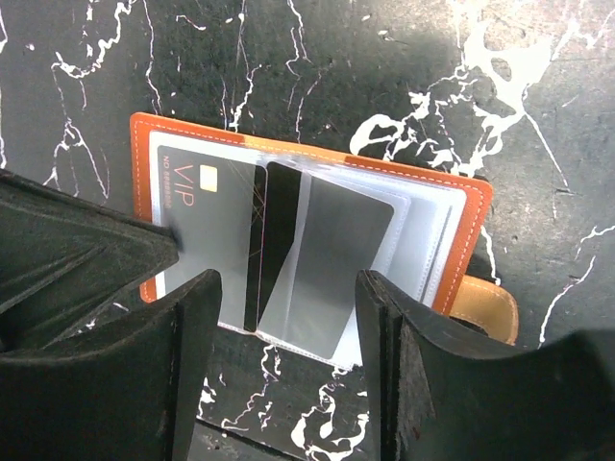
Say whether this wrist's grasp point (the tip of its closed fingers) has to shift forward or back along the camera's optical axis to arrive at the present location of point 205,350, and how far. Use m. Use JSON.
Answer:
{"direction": "back", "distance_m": 0.025}

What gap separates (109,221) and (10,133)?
105 mm

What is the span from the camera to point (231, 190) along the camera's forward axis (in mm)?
163

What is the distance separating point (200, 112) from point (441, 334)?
0.13m

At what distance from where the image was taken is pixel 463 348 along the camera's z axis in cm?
6.8

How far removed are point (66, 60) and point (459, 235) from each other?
0.19 metres

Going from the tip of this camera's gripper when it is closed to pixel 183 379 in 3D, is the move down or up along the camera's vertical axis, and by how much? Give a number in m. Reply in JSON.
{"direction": "down", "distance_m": 0.022}

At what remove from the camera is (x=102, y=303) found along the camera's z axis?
15.0cm

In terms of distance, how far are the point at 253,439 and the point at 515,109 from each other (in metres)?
0.24

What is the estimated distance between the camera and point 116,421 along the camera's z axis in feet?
0.21

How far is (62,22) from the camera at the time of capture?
163mm

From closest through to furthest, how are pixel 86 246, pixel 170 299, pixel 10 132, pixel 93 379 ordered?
pixel 93 379
pixel 170 299
pixel 86 246
pixel 10 132

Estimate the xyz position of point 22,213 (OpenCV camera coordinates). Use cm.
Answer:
(-9.4, -0.7, 12.3)

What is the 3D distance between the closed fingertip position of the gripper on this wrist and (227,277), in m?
0.04

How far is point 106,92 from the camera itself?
171 millimetres

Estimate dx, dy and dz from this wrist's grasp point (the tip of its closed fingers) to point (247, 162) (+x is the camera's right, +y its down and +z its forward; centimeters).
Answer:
(-1.7, -4.6, 0.8)

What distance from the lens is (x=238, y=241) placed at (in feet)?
0.56

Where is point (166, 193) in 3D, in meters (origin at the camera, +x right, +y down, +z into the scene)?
(-0.066, -0.019, 0.175)

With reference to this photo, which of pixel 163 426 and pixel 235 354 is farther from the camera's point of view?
pixel 235 354

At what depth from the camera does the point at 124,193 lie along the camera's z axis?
0.19 metres

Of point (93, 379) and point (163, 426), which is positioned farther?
point (163, 426)

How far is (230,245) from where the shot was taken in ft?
0.57

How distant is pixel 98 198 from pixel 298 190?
0.11 metres

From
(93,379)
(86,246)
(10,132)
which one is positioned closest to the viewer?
(93,379)

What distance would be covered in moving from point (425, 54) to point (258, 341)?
160 mm

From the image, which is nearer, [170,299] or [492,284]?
[170,299]

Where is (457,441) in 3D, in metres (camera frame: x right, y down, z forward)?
(0.026, 0.035, 0.064)
